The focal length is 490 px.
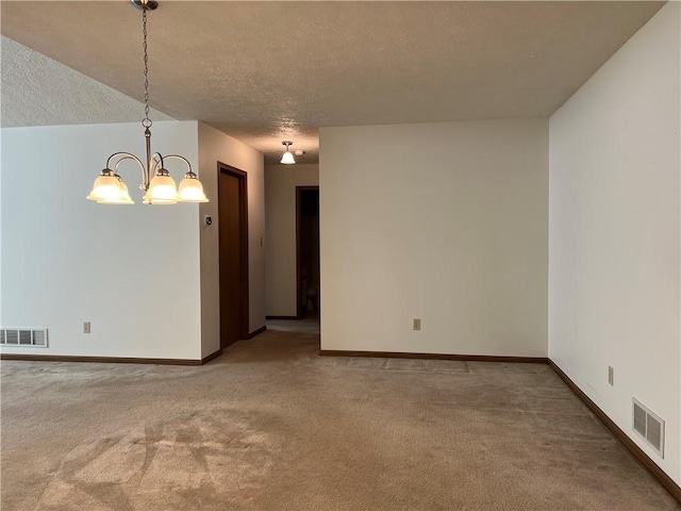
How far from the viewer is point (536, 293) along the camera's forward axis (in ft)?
15.8

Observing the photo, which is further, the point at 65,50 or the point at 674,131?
the point at 65,50

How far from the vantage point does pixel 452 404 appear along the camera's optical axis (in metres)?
3.67

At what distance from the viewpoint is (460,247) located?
16.2 feet

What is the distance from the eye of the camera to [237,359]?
16.6 feet

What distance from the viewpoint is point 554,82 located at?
3643mm

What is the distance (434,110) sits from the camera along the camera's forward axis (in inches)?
174

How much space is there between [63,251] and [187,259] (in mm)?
1364

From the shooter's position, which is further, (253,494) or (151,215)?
(151,215)

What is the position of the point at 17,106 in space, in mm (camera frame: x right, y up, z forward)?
(-2965, 1363, 4484)

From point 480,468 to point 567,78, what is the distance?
274 cm

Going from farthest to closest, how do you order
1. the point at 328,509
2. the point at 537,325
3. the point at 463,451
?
1. the point at 537,325
2. the point at 463,451
3. the point at 328,509

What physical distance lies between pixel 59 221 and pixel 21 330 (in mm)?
1207

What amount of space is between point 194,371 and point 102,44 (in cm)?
290

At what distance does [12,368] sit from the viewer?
187 inches

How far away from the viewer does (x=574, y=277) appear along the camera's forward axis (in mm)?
3953

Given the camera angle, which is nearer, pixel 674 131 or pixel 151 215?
pixel 674 131

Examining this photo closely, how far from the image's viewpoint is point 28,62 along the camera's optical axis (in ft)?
11.9

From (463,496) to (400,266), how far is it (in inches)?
113

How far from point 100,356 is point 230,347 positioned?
52.8 inches

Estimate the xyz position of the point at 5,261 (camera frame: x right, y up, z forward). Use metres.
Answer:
(-3.51, -0.06, 5.13)

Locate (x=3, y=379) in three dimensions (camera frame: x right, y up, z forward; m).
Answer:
(-3.04, -1.12, 4.41)

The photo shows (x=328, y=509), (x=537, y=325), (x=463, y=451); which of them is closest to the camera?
(x=328, y=509)
